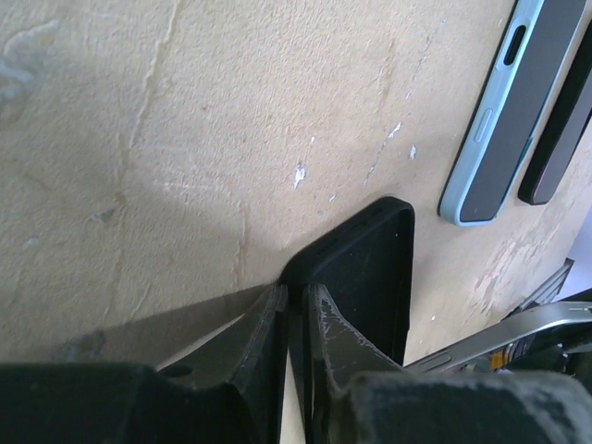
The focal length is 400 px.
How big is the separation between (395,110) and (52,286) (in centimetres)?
13.1

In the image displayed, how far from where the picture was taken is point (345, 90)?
0.136m

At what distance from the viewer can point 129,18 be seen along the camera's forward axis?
85 millimetres

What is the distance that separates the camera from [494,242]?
328mm

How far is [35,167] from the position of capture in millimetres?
85

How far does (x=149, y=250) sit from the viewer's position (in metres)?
0.110

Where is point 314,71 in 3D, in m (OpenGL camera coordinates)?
(0.006, 0.047, -0.124)

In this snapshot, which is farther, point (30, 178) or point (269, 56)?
point (269, 56)

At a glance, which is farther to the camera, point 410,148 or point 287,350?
point 410,148

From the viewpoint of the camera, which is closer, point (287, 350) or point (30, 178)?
point (30, 178)

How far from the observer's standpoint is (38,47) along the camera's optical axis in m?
0.077

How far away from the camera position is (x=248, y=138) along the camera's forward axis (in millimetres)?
117

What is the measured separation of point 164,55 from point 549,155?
12.26 inches

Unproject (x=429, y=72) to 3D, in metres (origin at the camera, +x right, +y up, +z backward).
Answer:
(0.057, 0.063, -0.165)

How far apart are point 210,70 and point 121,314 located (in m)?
0.070

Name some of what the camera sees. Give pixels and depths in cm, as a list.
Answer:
- light blue phone case (482, 126): 20.3 cm
- black phone-shaped slab (364, 268): 17.7 cm

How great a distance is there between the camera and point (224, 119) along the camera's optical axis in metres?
0.109

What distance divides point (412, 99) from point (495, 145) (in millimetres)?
76
